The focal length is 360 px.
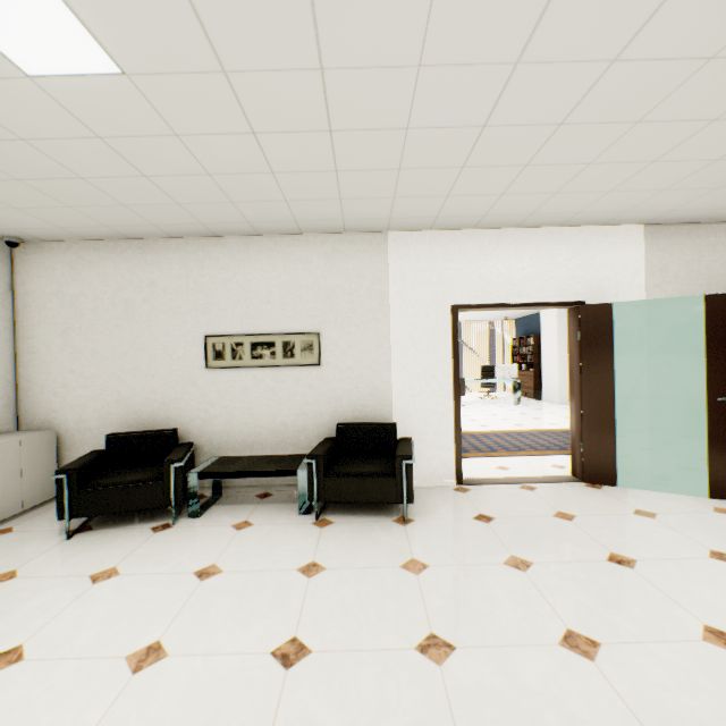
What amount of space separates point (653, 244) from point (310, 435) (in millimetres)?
4622

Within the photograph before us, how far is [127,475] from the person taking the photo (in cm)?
353

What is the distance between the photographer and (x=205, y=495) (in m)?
4.19

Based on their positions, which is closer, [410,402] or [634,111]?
[634,111]

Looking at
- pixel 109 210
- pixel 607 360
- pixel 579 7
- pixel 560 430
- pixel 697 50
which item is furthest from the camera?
pixel 560 430

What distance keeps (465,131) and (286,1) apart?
4.40 ft

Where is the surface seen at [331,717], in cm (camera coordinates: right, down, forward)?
(-13, 150, 154)

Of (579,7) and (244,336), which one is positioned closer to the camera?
(579,7)

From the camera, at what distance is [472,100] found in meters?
2.12

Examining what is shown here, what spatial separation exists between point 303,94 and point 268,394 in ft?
9.92

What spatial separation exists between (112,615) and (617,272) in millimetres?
5597

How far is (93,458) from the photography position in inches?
141

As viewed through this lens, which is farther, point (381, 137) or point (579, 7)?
point (381, 137)

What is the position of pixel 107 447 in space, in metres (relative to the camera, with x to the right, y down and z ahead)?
(-2.70, 0.89, 3.83)

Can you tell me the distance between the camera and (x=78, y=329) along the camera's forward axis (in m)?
4.27

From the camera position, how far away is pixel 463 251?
426cm

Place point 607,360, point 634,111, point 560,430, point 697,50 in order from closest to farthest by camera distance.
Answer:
point 697,50
point 634,111
point 607,360
point 560,430

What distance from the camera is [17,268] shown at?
4.26 metres

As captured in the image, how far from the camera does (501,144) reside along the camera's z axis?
2.57 m

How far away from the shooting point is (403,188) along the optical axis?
320cm

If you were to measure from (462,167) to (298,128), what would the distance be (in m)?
1.31

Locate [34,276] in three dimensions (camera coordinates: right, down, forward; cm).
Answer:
(-386, -102, 427)

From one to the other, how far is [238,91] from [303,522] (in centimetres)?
331
